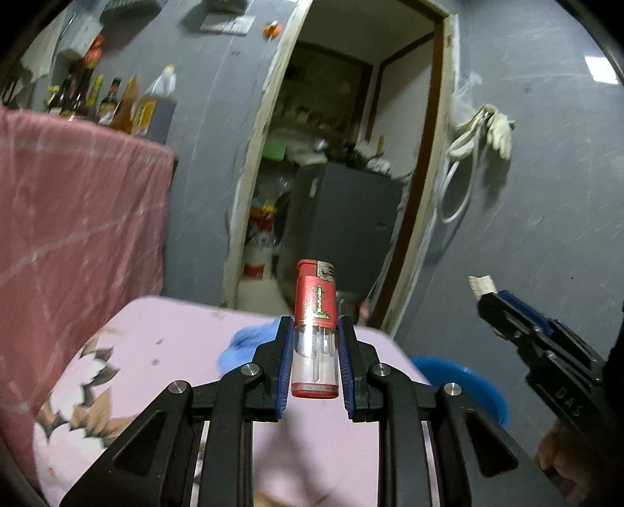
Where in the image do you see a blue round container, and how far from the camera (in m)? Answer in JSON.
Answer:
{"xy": [472, 380], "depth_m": 0.415}

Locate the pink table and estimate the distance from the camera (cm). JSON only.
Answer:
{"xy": [168, 351], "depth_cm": 23.8}

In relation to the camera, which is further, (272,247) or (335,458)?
(272,247)

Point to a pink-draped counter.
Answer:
(78, 215)

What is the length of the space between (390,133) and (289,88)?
3.228 feet

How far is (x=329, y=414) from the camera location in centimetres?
21.8

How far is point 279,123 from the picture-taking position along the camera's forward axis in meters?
1.73

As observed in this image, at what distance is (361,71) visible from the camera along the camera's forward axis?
171.9cm

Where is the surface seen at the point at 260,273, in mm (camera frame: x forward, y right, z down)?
(1719, -383, 81)

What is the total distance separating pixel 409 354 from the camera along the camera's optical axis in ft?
3.44

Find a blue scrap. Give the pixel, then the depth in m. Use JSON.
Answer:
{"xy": [242, 345], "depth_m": 0.232}

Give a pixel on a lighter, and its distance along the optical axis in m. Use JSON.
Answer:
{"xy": [314, 351], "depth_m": 0.110}

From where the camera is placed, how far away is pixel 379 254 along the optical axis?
1.36 m

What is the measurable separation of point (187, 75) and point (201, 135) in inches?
9.03

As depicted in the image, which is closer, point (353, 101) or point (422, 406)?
point (422, 406)

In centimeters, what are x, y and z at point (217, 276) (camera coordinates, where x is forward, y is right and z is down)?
(75.7, -32.2, 4.5)

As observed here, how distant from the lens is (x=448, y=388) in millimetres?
64

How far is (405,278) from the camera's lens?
1000 millimetres

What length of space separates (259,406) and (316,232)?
1.15m

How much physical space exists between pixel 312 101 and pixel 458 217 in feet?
5.42

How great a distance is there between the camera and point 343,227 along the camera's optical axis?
1.23 m

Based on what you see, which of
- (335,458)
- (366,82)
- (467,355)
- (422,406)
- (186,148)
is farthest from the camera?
(366,82)
